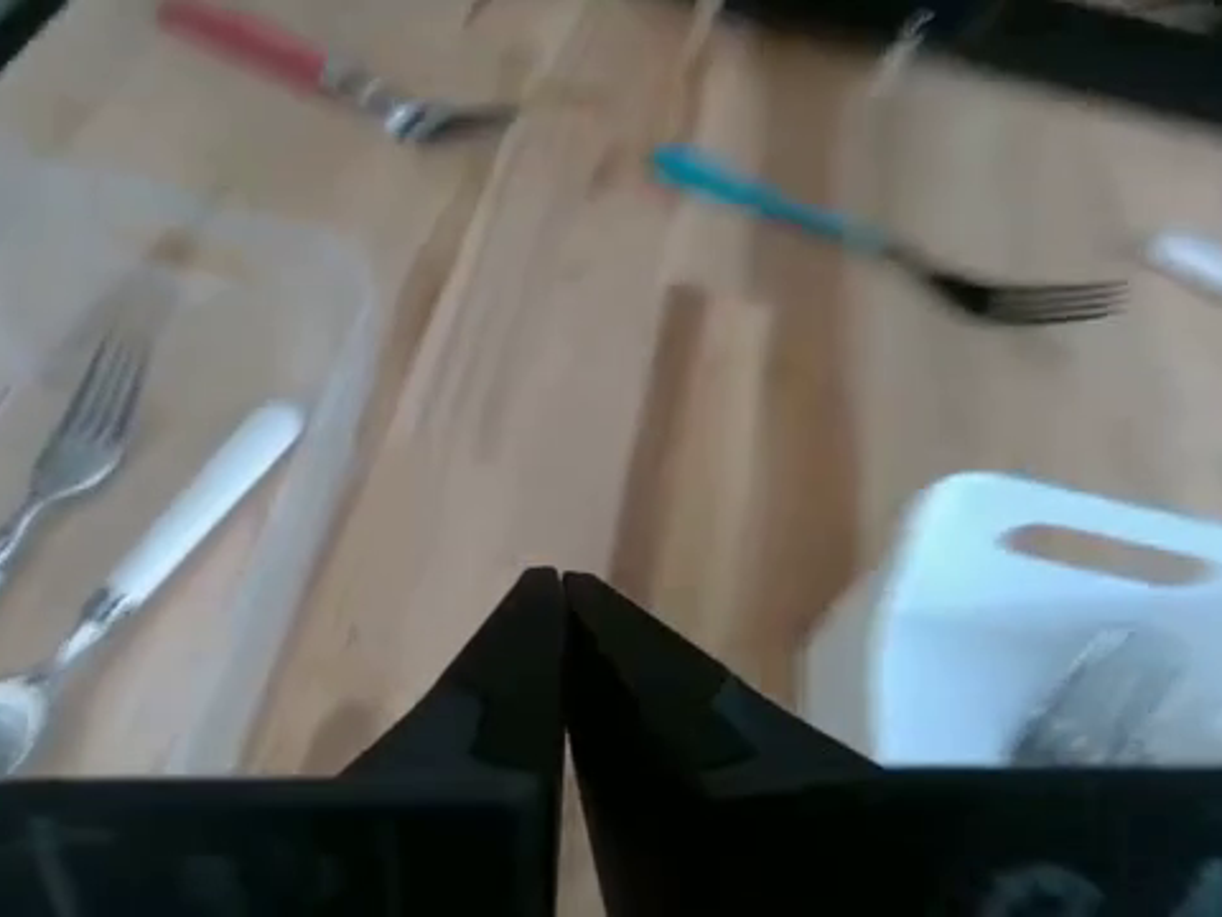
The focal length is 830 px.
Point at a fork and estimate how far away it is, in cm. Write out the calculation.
Pixel: (1011, 304)
Edge pixels: (657, 176), (1101, 317)
Span in pixels = √((1101 − 657)² + (317 − 176)²) = 466 px
Physical span ≈ 21.0 cm
Distance = focal length × physical span ÷ span in pixels = 830 × 21.0 ÷ 466 = 37.4 cm
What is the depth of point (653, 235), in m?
0.365
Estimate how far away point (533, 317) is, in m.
0.333
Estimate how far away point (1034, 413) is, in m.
0.337
